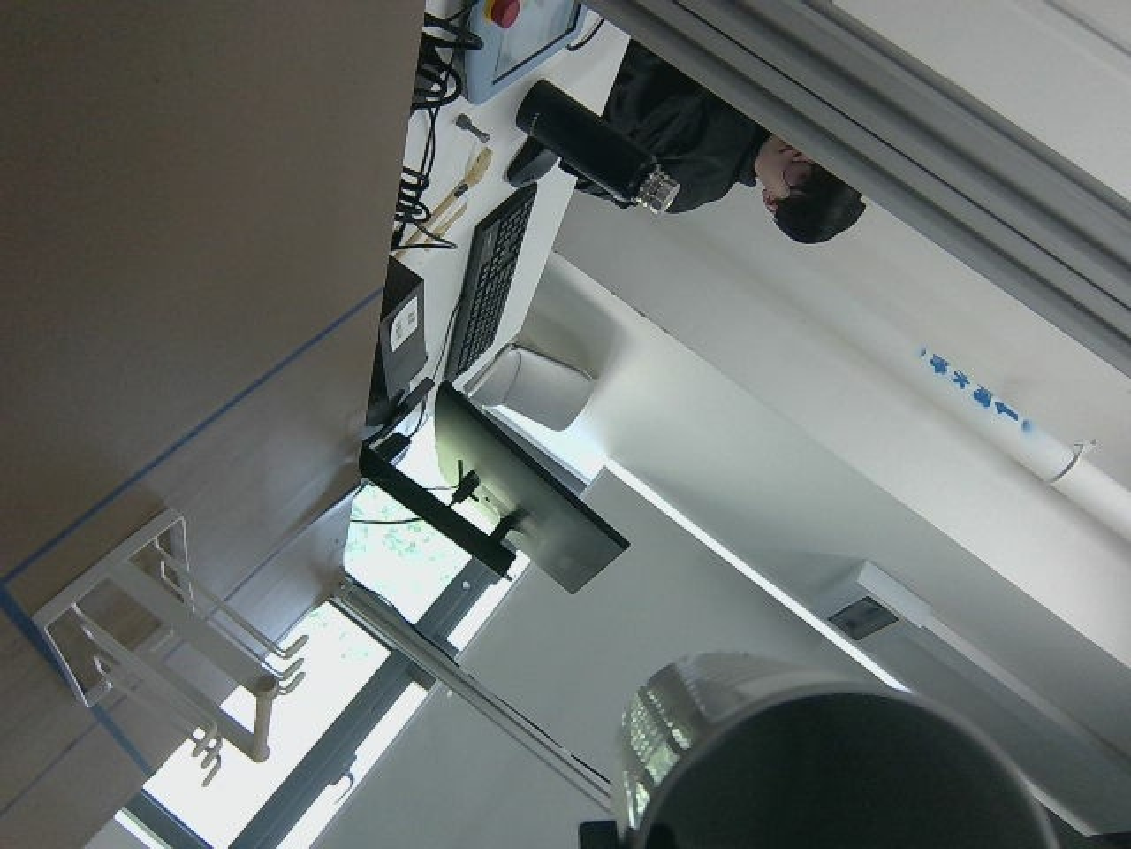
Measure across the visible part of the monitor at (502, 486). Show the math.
Real size ≈ 31.4 cm
Edges: (435, 426), (598, 572)
Size in pixels = √((598 − 435)² + (572 − 426)²) = 219 px
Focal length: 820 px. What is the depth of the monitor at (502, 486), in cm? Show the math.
Depth = focal length × real size ÷ size in pixels = 820 × 31.4 ÷ 219 = 117.6 cm
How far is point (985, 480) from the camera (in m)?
2.389
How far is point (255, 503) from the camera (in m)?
0.860
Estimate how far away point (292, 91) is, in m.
0.489
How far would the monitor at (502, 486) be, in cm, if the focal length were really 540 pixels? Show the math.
Depth = focal length × real size ÷ size in pixels = 540 × 31.4 ÷ 219 = 77.4 cm
